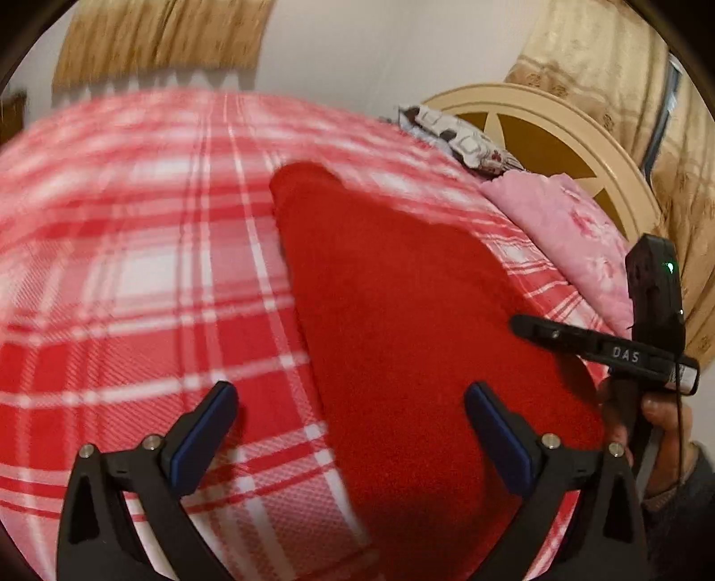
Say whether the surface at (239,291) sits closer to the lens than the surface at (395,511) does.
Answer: nope
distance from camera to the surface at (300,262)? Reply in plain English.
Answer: Depth: 16.6 centimeters.
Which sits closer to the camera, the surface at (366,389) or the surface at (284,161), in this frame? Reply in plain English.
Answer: The surface at (366,389) is closer.
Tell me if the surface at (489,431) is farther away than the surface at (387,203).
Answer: nope
